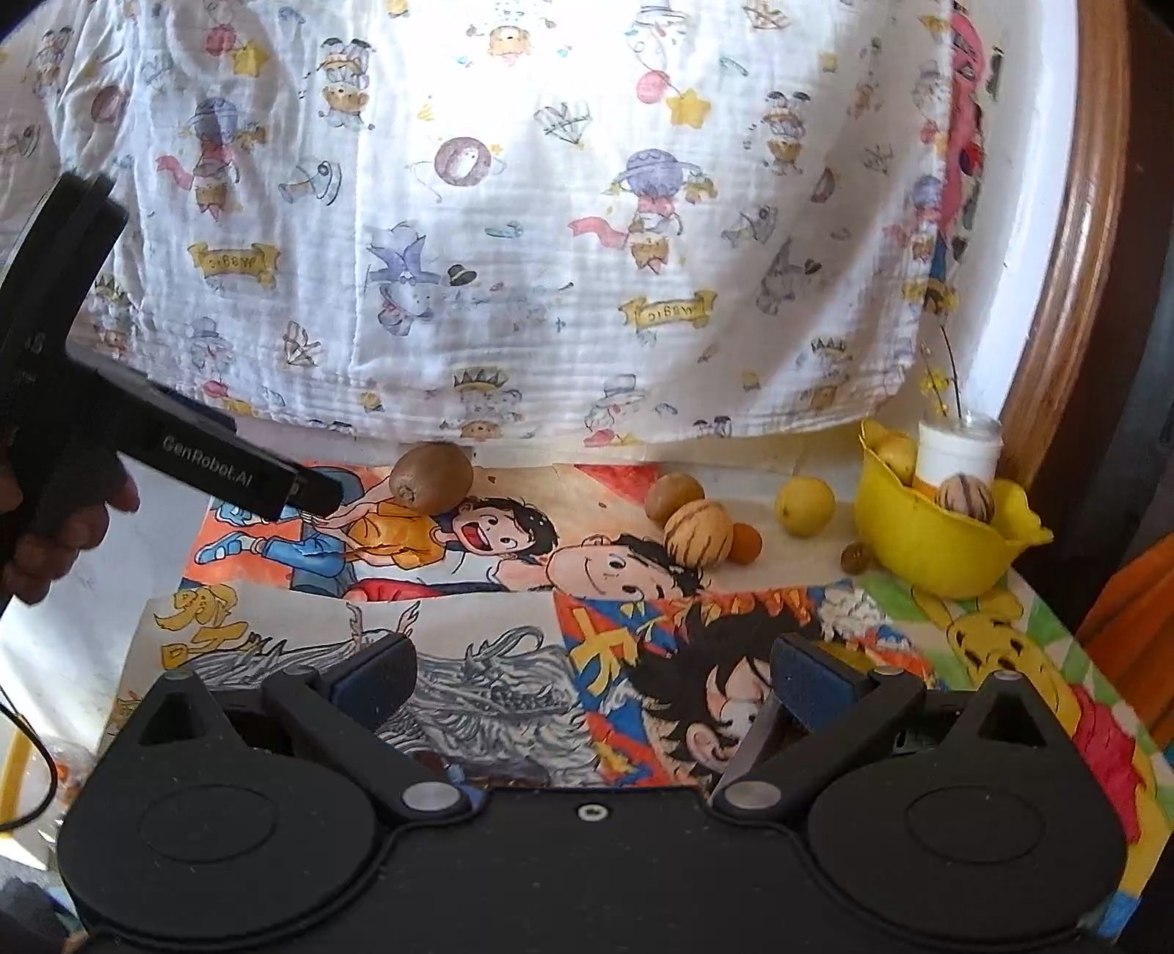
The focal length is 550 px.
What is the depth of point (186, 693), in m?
0.068
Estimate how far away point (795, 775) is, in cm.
5.9
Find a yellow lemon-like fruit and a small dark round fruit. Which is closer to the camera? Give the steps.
Yellow lemon-like fruit: pixel (805, 505), depth ≈ 46.4 cm
Small dark round fruit: pixel (430, 478), depth ≈ 38.0 cm
Comparison: 38.0 < 46.4
Answer: small dark round fruit
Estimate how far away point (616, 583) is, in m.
0.378
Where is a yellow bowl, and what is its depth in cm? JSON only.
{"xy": [943, 551], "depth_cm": 38.5}
